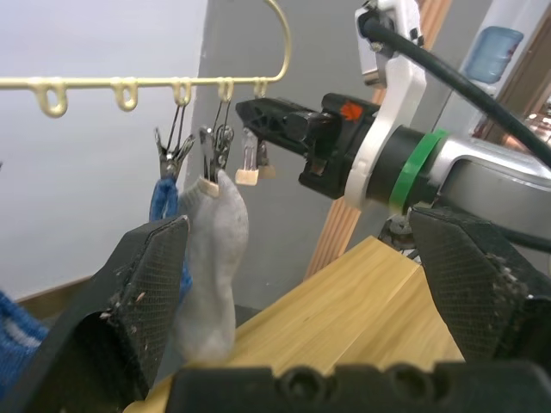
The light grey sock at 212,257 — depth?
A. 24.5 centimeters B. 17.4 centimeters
A
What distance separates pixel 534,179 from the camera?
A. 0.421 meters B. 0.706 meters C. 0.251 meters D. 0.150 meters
D
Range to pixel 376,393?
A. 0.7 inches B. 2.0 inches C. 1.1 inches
B
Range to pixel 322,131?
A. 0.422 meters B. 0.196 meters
B
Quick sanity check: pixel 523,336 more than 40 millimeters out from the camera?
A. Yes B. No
A
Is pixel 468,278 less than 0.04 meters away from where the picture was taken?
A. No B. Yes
A
